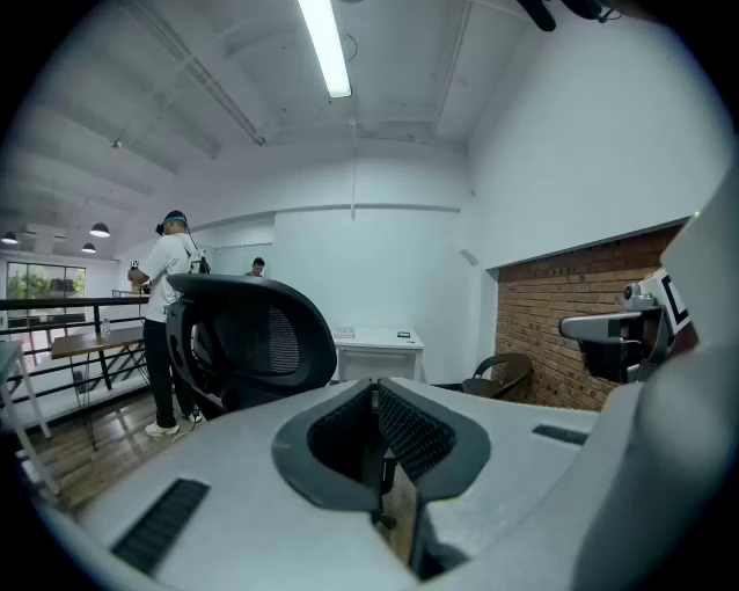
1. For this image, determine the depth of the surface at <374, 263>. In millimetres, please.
1927 millimetres
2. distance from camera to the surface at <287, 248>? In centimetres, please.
200.3 centimetres
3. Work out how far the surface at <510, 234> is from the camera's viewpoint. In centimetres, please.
124.9 centimetres
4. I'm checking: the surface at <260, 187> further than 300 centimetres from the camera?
No
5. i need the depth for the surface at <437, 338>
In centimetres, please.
188.7 centimetres
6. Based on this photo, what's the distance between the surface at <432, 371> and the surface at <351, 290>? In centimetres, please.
133.9 centimetres
